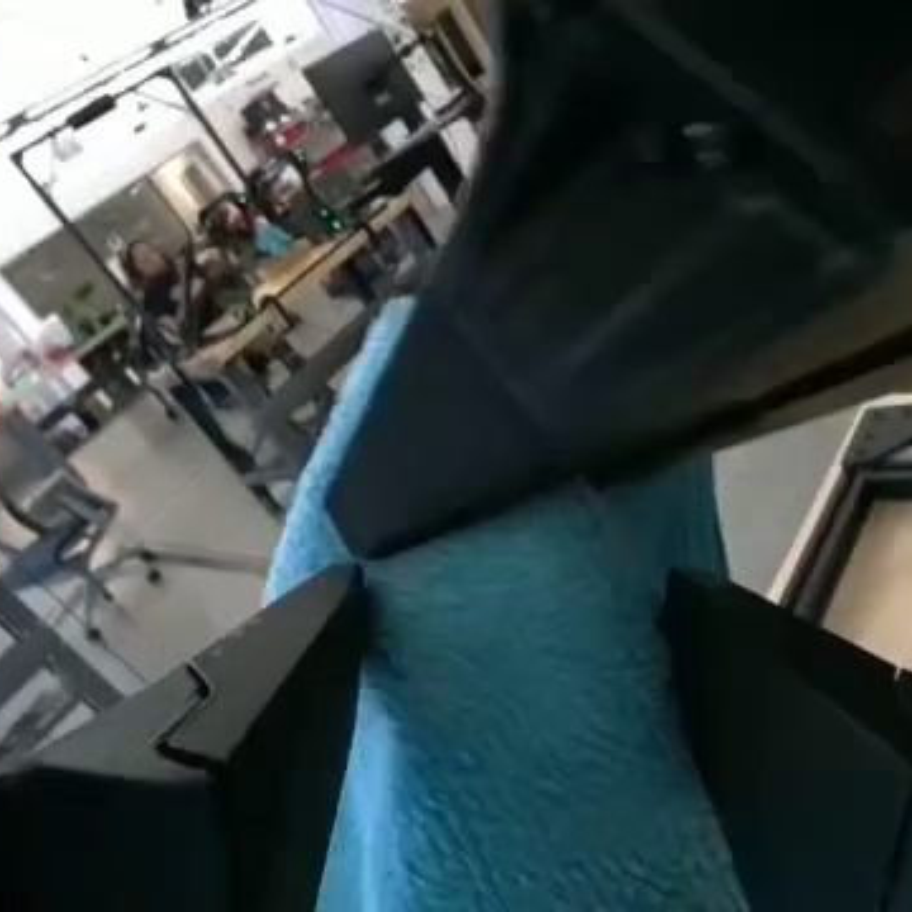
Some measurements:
Give me the fingertip distance to the blue towel located at (523, 685). Use inches. Answer: Right now, the blue towel located at (523, 685) is 0.6 inches from the gripper tips.
